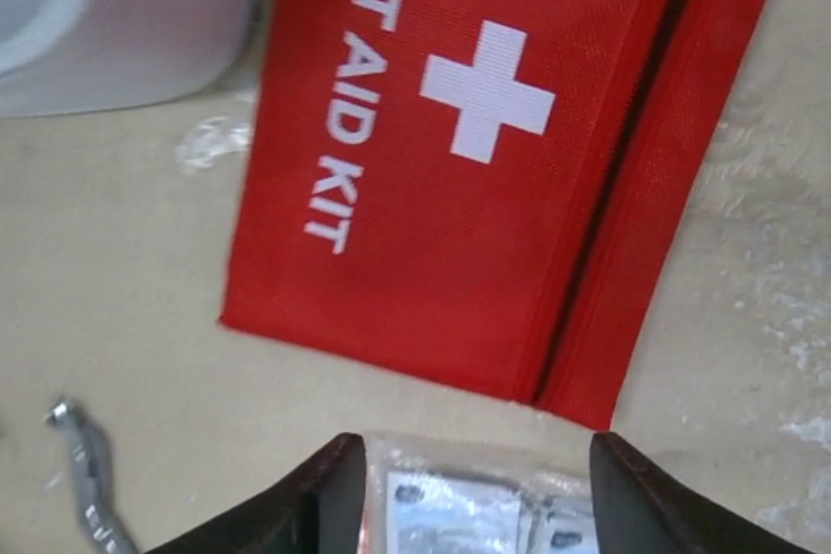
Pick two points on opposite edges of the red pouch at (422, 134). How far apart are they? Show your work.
Physical size ≈ 12.9 cm
Edges: (264, 90), (683, 207)
Size in pixels = √((683 − 264)² + (207 − 90)²) = 435 px
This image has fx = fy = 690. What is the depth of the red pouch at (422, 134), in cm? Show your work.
Depth = focal length × physical size / size in pixels = 690 × 12.9 / 435 = 20.5 cm
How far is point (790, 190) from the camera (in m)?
0.215
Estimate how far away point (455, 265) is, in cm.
20.9
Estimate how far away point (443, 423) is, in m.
0.250
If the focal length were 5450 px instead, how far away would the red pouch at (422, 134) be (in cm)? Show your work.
Depth = focal length × physical size / size in pixels = 5450 × 12.9 / 435 = 161.6 cm
